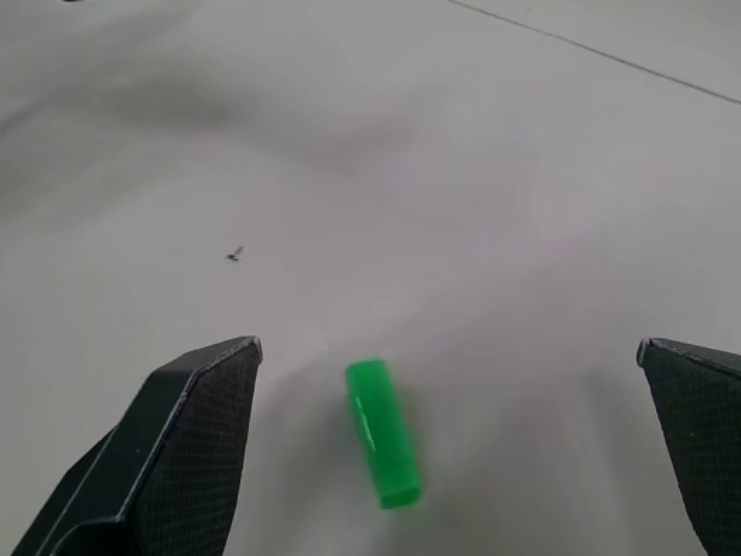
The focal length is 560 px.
distance from camera to the cap?
From the lens, the cap is about 123 mm away.

From end to end, how long is the cap?
The estimated length of the cap is 35 mm.

